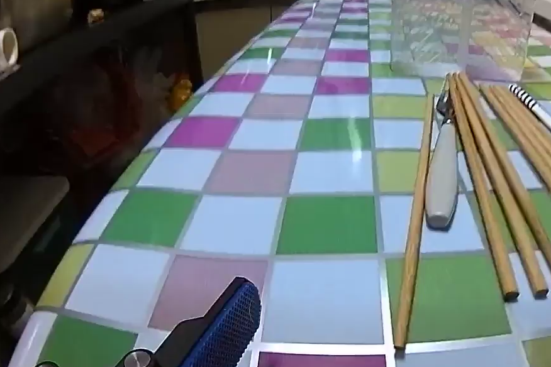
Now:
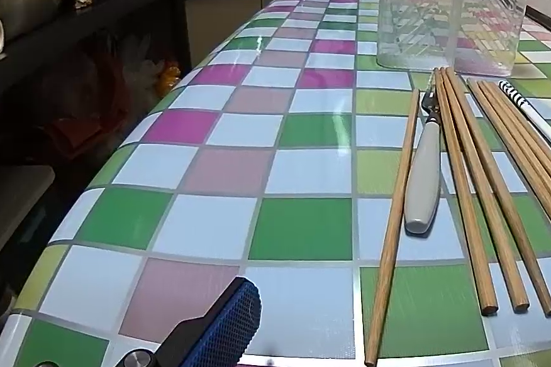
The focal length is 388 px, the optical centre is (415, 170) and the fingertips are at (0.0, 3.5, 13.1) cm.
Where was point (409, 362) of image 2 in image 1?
[436, 346]
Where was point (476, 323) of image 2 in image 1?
[498, 308]
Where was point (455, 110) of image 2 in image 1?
[470, 112]
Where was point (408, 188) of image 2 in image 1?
[428, 186]
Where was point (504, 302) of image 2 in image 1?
[524, 289]
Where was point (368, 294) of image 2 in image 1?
[394, 284]
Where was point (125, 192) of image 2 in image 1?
[150, 194]
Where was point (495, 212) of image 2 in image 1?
[512, 206]
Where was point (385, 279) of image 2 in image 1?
[410, 269]
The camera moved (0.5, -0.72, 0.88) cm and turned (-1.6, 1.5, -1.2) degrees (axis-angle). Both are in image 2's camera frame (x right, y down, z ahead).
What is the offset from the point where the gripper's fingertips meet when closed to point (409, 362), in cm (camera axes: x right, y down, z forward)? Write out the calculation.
In image 1: (436, 346)
Lens distortion: too large to triangulate
Depth ≈ 12.8 cm
Right of the camera ≈ -0.2 cm
Down from the camera ≈ 7.0 cm
From the fingertips = (right, down, depth) − fingertips = (-0.2, 7.0, 12.8) − (0.0, 3.5, 13.1) = (-0.2, 3.5, -0.3) cm
Between the fingers? no
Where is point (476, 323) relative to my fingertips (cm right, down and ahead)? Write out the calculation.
In image 1: (498, 308)
Lens distortion: small
Without the rotation = (498, 308) rotated by (1.6, -1.5, 1.2) degrees = (484, 297)
Disparity in y = 297 − 323 = -26 px
Pixels from centre = 297 − 170 = 127 px
Depth = (focal length × move down − pixels from centre × move ahead) ÷ disparity = (388 × (-0.72) − 127 × 0.88) ÷ (-26) = (-279.36 − 111.76) ÷ (-26) = -391.12 ÷ (-26) = 15.0 cm
Right of the camera ≈ 2.5 cm
Down from the camera ≈ 6.3 cm
From the fingertips = (right, down, depth) − fingertips = (2.5, 6.3, 15.0) − (0.0, 3.5, 13.1) = (2.5, 2.8, 1.9) cm
Between the fingers? no
